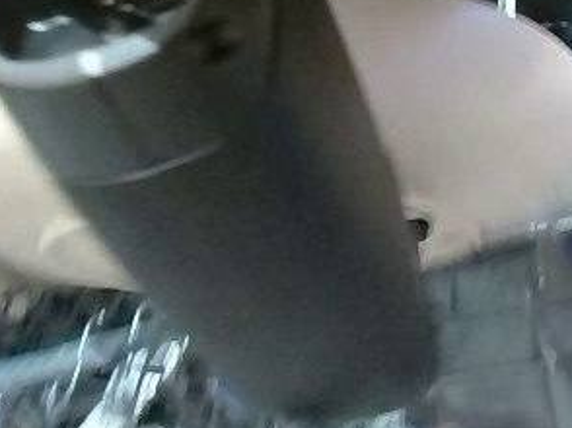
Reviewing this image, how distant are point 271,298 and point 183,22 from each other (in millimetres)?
33

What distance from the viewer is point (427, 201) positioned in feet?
0.356

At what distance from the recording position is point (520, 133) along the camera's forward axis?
0.340 feet

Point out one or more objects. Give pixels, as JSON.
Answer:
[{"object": "plate", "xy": [473, 117]}]

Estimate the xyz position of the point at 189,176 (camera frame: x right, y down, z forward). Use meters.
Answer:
(-0.009, -0.004, 0.058)

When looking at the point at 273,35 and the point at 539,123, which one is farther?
the point at 539,123

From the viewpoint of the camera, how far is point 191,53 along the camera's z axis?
5.0 centimetres

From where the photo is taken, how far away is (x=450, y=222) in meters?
0.111

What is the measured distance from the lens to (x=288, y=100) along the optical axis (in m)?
0.057

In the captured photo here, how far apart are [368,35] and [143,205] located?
2.15 inches

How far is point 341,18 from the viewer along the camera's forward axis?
0.324ft

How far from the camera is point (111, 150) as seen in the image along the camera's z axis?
0.186 feet

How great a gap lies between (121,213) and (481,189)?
0.229 feet

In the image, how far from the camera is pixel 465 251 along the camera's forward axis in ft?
0.387

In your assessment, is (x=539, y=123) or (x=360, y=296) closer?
(x=360, y=296)

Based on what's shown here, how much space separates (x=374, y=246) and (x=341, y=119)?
1.7 centimetres

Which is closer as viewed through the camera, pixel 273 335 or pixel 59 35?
pixel 59 35

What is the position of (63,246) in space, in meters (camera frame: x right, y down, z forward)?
(-0.049, 0.006, 0.152)
